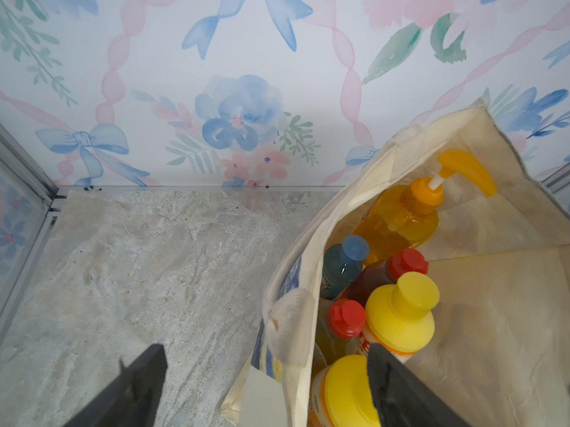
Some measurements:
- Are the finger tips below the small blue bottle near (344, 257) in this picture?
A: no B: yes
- B: yes
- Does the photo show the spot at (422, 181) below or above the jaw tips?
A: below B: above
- B: above
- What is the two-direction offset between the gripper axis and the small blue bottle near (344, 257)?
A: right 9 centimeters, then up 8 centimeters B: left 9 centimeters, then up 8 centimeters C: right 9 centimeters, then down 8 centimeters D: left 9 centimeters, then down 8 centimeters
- C: right 9 centimeters, then down 8 centimeters
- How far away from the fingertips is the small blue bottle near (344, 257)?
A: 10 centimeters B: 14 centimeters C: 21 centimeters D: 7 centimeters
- C: 21 centimeters
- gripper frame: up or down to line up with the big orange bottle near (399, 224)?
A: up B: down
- B: down
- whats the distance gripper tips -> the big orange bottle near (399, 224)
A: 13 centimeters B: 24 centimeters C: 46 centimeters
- B: 24 centimeters
